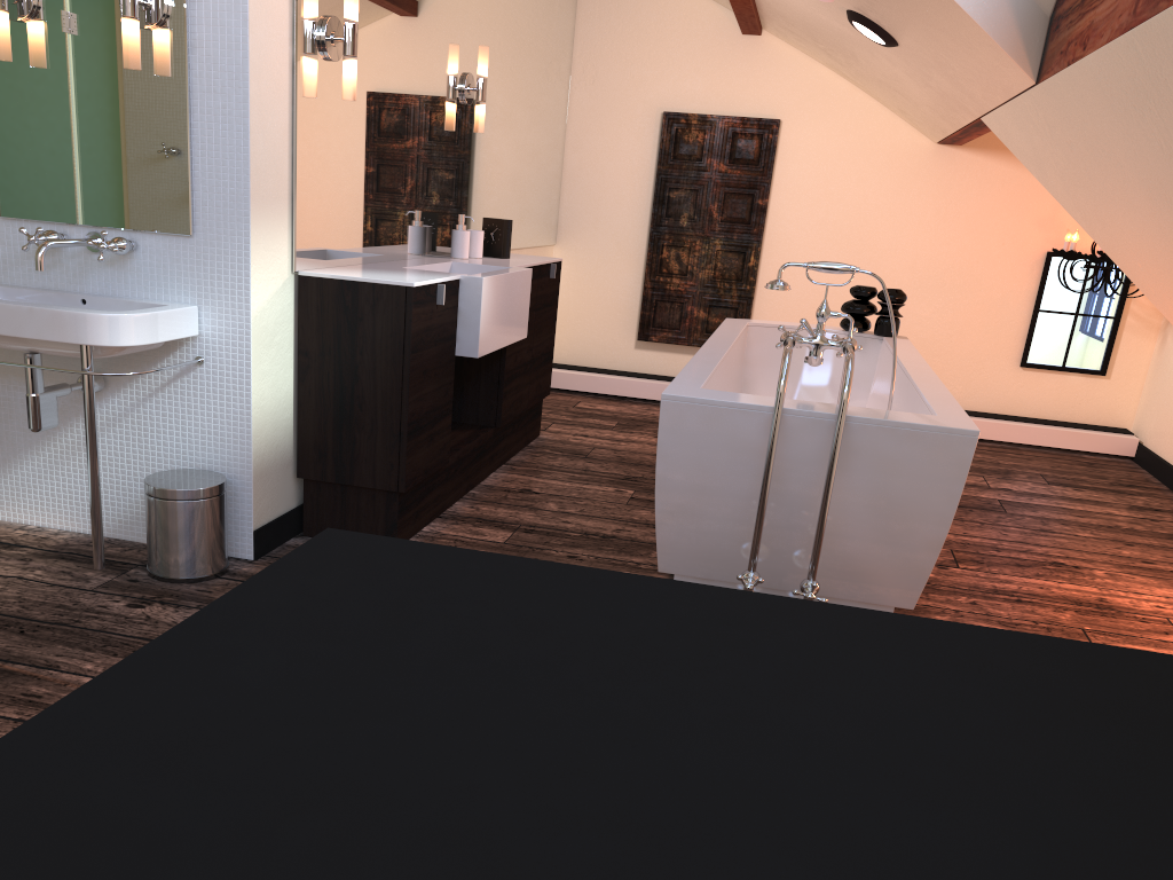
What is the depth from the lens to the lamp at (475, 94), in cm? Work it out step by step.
Edge pixels: (482, 45), (476, 132)
Physical size parallel to the image plane: about 35.5 cm
Size in pixels = sqrt((482 - 476)^2 + (132 - 45)^2) = 87 px
Focal length: about 1020 px
Depth = focal length * physical size / size in pixels = 1020 * 35.5 / 87 = 416.2 cm
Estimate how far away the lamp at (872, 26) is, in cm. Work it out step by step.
Edge pixels: (846, 11), (897, 46)
Physical size parallel to the image plane: about 23.2 cm
Size in pixels = sqrt((897 - 846)^2 + (46 - 11)^2) = 62 px
Depth = focal length * physical size / size in pixels = 1020 * 23.2 / 62 = 381.7 cm
